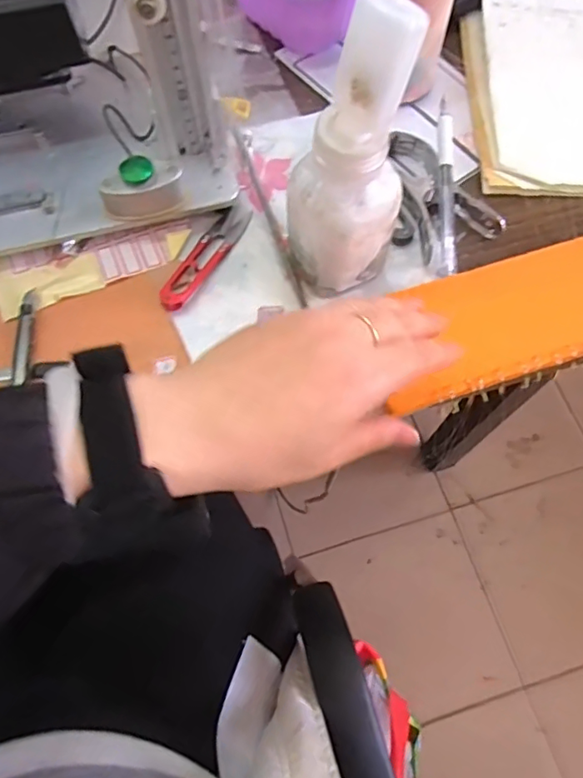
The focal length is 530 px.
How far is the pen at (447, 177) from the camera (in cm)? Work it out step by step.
Edges: (444, 101), (448, 275)
Actual size across the view ≈ 12.8 cm
Size in the image = sqrt((448 - 444)^2 + (275 - 101)^2) = 174 px
Depth = focal length * actual size / size in the image = 530 * 12.8 / 174 = 39.0 cm
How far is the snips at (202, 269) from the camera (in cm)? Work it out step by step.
Edges: (245, 206), (164, 308)
Actual size across the view ≈ 9.7 cm
Size in the image = sqrt((245 - 164)^2 + (308 - 206)^2) = 130 px
Depth = focal length * actual size / size in the image = 530 * 9.7 / 130 = 39.5 cm
